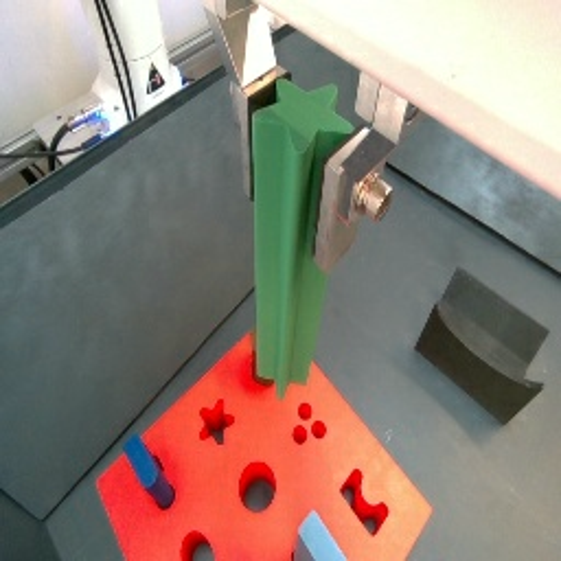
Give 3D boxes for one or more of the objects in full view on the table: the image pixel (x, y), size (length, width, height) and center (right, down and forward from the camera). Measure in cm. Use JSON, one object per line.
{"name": "black curved block", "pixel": [474, 336], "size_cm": [11.9, 11.1, 6.5], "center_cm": [25.5, 5.1, 43.1]}

